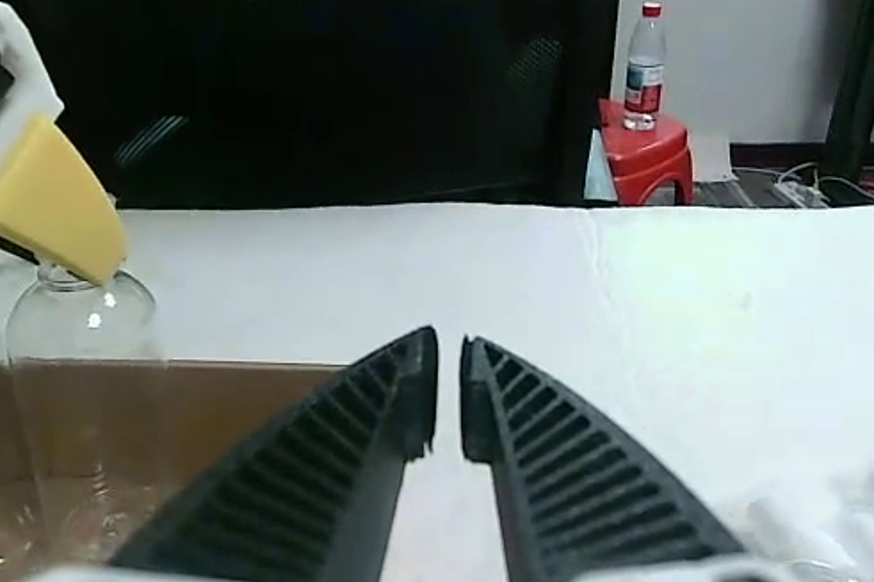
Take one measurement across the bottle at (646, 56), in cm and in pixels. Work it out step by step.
Real span ≈ 22.3 cm
Edges: (640, 129), (652, 2)
Span in the image = √((652 − 640)² + (129 − 2)²) = 128 px
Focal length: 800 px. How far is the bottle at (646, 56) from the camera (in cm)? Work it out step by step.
Distance = focal length × real span ÷ span in the image = 800 × 22.3 ÷ 128 = 139.4 cm
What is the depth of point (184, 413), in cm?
27.3
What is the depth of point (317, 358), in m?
0.36
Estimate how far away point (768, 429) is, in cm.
32.1
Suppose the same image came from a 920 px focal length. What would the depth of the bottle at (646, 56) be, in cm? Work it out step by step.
Distance = focal length × real span ÷ span in the image = 920 × 22.3 ÷ 128 = 160.3 cm
